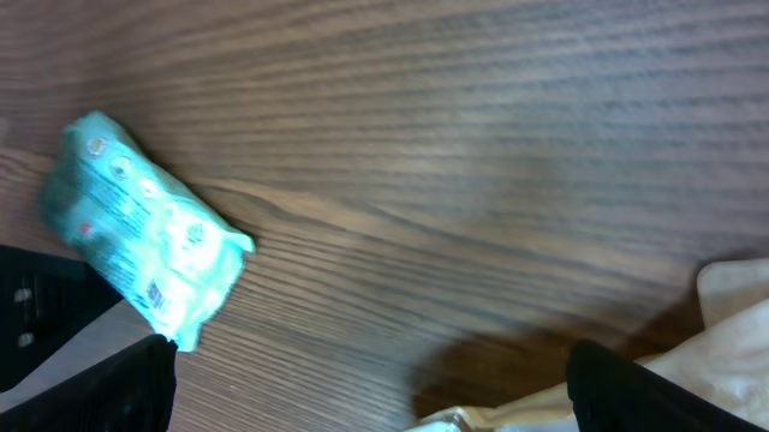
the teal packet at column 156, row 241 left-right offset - left: 4.7 in
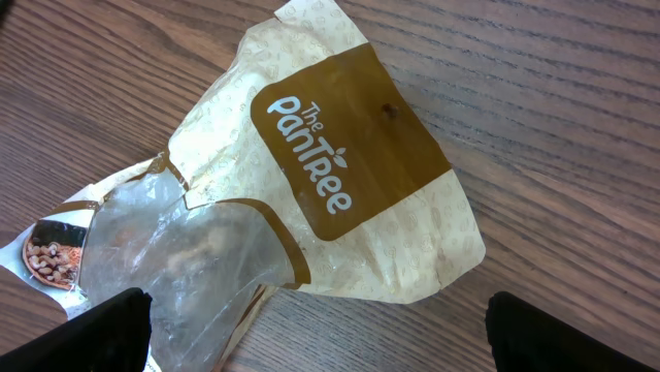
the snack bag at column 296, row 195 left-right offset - left: 0.5 in
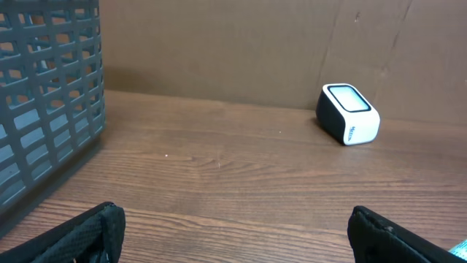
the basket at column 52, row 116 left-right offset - left: 8.2 in
